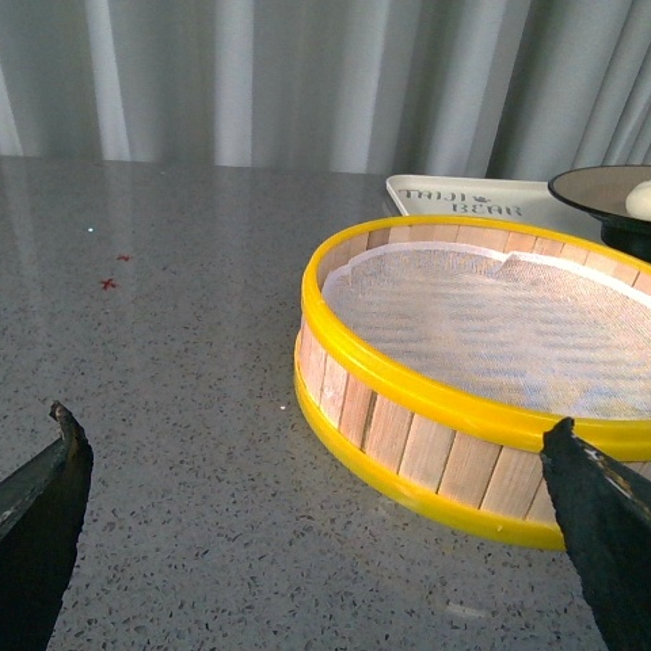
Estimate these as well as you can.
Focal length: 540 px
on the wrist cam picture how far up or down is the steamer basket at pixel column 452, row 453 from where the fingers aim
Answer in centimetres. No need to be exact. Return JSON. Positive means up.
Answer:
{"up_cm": -8}
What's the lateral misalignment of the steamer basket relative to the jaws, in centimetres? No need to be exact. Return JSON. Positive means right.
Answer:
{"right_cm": 7}
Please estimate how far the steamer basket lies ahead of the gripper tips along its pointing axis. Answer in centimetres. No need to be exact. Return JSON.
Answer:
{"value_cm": 9}
